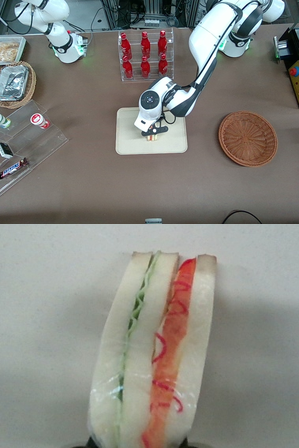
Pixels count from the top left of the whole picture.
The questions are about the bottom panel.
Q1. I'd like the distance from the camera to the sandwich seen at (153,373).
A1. 12.3cm

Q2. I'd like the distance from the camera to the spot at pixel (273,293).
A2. 18.3cm

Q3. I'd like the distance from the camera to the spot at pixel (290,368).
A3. 19.6cm

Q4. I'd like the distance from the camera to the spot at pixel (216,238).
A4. 17.7cm

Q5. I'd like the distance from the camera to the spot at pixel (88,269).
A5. 18.6cm

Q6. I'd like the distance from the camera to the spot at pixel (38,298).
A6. 19.2cm

